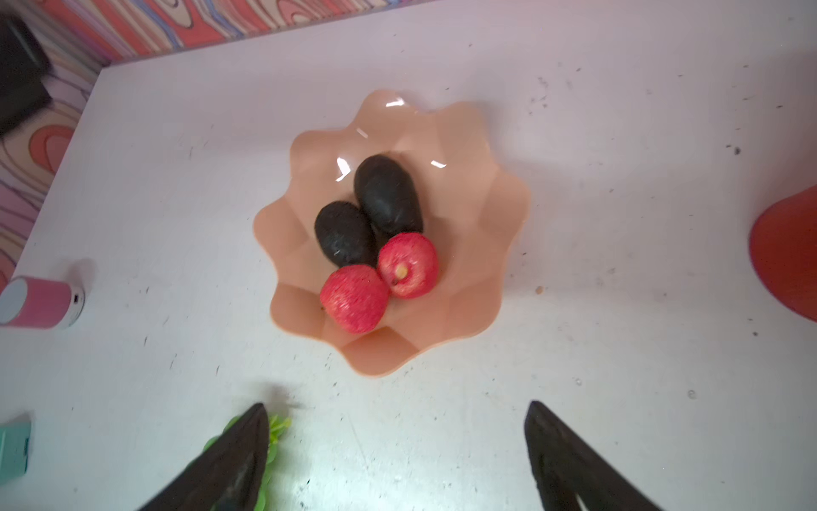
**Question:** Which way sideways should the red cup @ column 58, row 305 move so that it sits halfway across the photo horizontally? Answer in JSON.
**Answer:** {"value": "right"}

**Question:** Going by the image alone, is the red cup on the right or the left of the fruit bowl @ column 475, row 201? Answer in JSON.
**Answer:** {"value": "left"}

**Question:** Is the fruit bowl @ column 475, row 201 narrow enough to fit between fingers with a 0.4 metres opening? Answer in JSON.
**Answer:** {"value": true}

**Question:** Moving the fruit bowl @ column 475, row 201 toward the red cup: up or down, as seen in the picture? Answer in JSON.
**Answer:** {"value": "down"}

